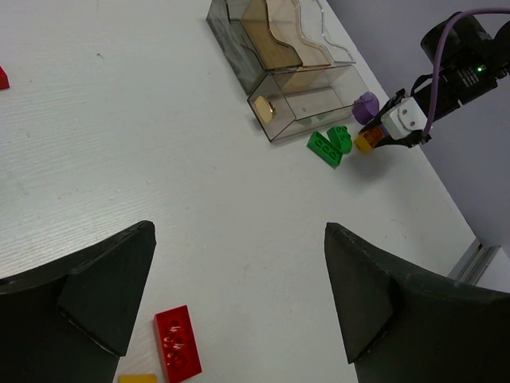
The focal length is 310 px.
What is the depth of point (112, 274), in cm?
10.6
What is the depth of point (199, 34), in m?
0.492
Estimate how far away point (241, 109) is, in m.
0.476
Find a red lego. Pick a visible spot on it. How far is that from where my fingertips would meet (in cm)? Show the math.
Where the fingertips would meet: at (237, 229), depth: about 14.9 cm
Red lego: at (176, 342), depth: about 29.9 cm
Ahead = object depth - fingertip depth = 29.9 - 14.9 = 15.0 cm
Right of the fingertips: about -6.4 cm
Down from the fingertips: about 12.5 cm
Total distance = sqrt(ahead^2 + right^2 + down^2) = sqrt(15.0^2 + (-6.4)^2 + 12.5^2) = 20.5 cm
